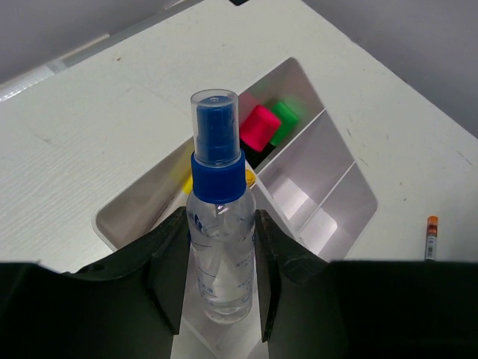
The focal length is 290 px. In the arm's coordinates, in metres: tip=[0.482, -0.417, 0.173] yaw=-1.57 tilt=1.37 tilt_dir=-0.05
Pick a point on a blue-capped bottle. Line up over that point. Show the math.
Blue-capped bottle: pixel (221, 202)
Spot straight below the gripper: (222, 215)
Error right in the picture ≈ -0.006 m
Error up in the picture ≈ -0.006 m (measured parallel to the ground, though from here the point appears above the landing spot)
Picture right, in the arm's axes = (cos(yaw), sin(yaw)) = (cos(-1.57), sin(-1.57)) = (0.001, -1.000)
Picture up, in the arm's axes = (-sin(yaw), cos(yaw)) = (1.000, 0.001)
Move = error right * picture right + error up * picture up = -0.006 * (0.001, -1.000) + (-0.006) * (1.000, 0.001) = (-0.006, 0.006) m
Goal = tip + move = (0.482, -0.417) + (-0.006, 0.006) = (0.476, -0.411) m
Distance to move = sqrt((-0.006)^2 + 0.006^2) = 0.008 m
Lined up before the move (within 0.02 m)? 0.008 < 0.02, so yes
